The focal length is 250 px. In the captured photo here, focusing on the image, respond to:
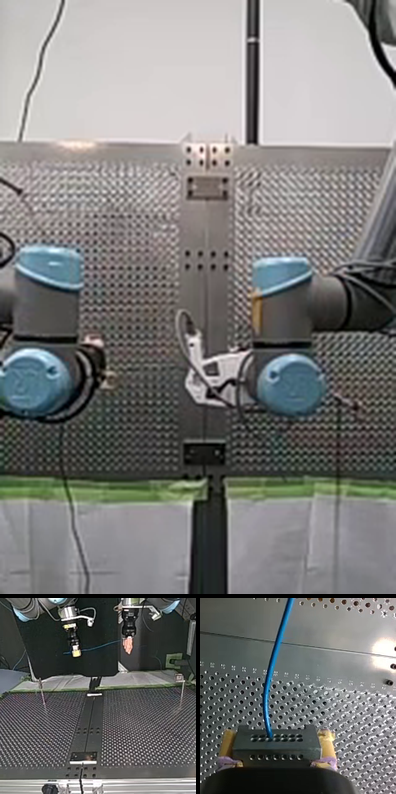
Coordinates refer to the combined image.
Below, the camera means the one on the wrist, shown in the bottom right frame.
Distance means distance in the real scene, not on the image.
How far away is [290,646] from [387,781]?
0.338 m

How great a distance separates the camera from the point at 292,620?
43.4 centimetres

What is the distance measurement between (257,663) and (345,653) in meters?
0.160

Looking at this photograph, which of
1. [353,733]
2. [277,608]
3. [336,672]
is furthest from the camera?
[353,733]

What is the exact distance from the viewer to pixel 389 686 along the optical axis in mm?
469

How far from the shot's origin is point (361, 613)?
435 millimetres

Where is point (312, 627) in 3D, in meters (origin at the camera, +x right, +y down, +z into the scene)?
(0.024, -0.119, 0.438)

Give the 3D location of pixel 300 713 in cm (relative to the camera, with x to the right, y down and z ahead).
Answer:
(0.5, 3.4, 47.9)

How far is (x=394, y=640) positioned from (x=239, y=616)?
0.895 ft

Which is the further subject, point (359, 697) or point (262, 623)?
point (359, 697)

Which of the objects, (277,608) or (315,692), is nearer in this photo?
(277,608)

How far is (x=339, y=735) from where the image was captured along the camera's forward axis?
495 mm

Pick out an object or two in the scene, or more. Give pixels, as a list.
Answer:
- blue cable [271,668]
- black connector [276,746]

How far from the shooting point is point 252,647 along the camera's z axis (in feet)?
1.454

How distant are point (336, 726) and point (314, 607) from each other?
0.223 m

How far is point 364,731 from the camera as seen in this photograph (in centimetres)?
49.2

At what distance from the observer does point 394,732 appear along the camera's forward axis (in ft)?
1.631

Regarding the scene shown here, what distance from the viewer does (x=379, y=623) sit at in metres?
0.440
